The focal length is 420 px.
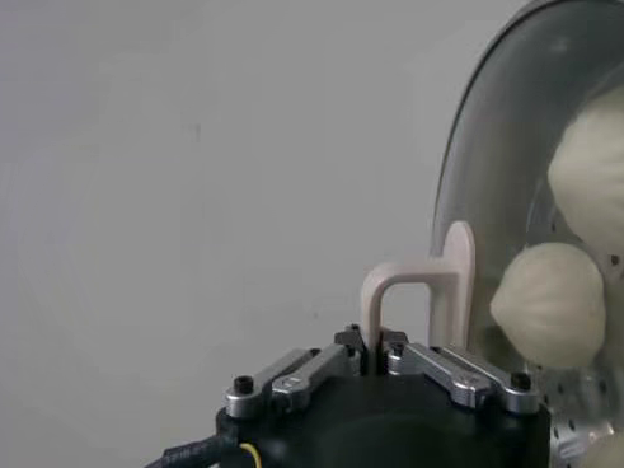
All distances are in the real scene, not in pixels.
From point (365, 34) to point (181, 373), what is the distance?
46.8 centimetres

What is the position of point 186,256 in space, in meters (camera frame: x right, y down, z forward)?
(-0.151, 0.027, 0.523)

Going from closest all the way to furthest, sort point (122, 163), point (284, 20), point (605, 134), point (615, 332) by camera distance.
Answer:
point (605, 134) < point (615, 332) < point (284, 20) < point (122, 163)

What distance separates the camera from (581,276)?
0.218 meters

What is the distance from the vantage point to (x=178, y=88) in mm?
501

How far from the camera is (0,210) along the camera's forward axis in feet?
1.749

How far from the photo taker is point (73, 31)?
0.504 meters

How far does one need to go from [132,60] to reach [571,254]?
49.7 centimetres

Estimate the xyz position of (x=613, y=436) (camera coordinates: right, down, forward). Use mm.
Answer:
(139, 93, 178)

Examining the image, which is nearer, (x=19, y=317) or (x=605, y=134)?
(x=605, y=134)

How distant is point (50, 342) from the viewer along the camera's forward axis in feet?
1.791

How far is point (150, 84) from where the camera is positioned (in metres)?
0.503

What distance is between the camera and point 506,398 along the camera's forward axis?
5.79 inches

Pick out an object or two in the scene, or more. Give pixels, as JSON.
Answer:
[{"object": "cover", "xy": [496, 165]}]

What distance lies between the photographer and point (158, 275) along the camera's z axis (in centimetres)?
52.8

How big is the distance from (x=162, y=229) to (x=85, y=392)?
9.18 inches

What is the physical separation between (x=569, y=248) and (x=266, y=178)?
349 millimetres
